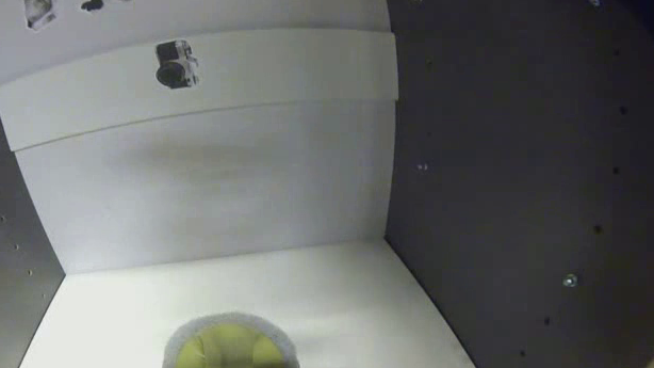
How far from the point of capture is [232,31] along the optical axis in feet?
0.810

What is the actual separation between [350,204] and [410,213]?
0.195 feet

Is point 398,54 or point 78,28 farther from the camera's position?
point 398,54

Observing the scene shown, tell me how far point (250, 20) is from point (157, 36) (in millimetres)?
74

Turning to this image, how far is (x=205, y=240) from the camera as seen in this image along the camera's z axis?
30.8 cm

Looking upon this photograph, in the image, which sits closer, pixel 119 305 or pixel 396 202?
pixel 119 305

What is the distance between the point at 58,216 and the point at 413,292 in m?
0.335

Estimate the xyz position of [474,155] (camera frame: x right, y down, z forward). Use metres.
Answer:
(0.100, -0.026, 0.221)

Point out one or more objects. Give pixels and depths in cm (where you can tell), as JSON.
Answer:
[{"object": "white back wall", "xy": [221, 201], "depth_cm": 29.8}, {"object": "lighter white band", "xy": [284, 78]}]

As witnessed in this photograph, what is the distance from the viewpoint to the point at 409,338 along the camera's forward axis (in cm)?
23.5

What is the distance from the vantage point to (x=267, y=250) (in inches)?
13.10

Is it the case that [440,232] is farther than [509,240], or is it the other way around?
[440,232]

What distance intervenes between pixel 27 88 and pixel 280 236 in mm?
283

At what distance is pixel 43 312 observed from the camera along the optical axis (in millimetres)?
214

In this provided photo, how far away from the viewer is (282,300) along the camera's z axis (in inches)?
10.65

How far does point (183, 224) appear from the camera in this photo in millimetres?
295

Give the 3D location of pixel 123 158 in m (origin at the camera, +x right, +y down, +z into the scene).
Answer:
(-0.165, -0.032, 0.255)

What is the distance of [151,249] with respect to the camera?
29.4cm
